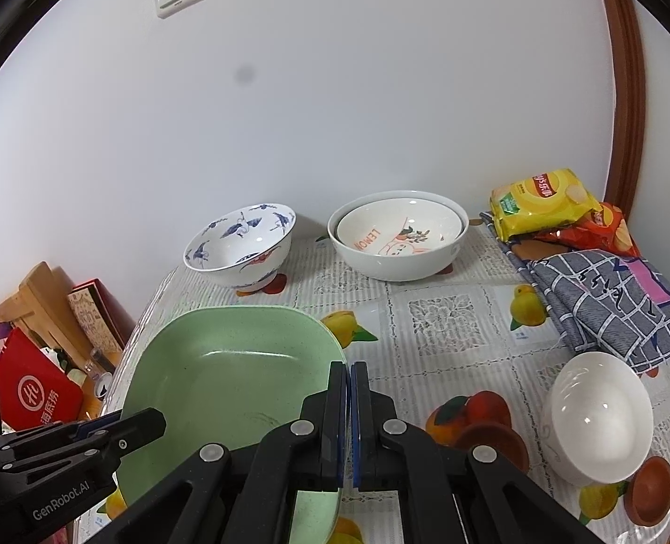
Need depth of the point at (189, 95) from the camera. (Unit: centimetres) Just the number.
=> 37.3
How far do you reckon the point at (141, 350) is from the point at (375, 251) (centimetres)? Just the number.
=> 39.6
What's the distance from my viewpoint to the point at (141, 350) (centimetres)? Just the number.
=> 36.5
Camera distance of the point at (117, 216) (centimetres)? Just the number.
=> 49.3
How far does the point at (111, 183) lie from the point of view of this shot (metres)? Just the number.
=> 0.448
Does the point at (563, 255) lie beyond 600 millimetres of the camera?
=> No.
